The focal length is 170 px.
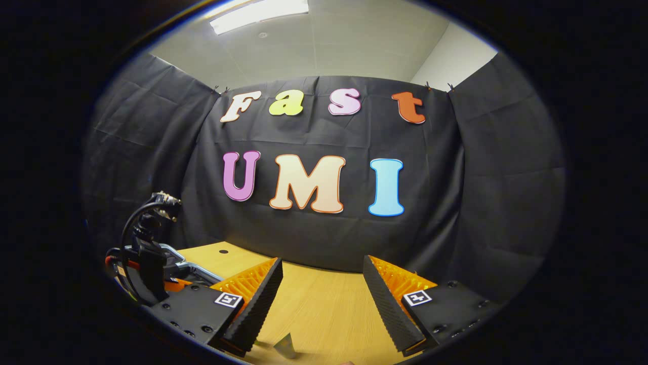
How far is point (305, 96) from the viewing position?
880mm

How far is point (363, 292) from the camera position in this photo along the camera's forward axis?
52.7 centimetres

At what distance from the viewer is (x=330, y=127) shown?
0.824 m

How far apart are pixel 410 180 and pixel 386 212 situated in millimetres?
219

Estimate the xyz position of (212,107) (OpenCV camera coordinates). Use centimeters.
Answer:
(-95.6, -76.7, 97.4)

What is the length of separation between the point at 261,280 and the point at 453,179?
92.3cm

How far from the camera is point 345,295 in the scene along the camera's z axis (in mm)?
506

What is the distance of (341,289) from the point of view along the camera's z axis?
1.812ft

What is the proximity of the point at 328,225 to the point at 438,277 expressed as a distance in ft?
2.418

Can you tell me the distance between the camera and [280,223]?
2.556 feet

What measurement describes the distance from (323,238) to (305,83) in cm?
111.6

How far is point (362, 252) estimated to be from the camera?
70.4cm

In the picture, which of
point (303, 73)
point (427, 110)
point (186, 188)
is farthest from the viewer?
point (303, 73)

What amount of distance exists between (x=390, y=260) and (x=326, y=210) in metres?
0.436

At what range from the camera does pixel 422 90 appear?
768 millimetres

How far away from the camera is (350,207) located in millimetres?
740

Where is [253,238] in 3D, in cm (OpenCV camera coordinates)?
(-39.4, 31.9, 79.2)

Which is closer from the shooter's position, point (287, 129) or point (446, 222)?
point (446, 222)

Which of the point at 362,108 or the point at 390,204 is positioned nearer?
the point at 390,204

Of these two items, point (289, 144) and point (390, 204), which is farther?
point (289, 144)

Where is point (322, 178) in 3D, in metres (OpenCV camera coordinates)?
(-0.012, -0.045, 0.777)

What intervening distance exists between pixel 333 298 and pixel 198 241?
102.0 cm

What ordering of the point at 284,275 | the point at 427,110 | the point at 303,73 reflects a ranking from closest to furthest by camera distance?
the point at 284,275 < the point at 427,110 < the point at 303,73
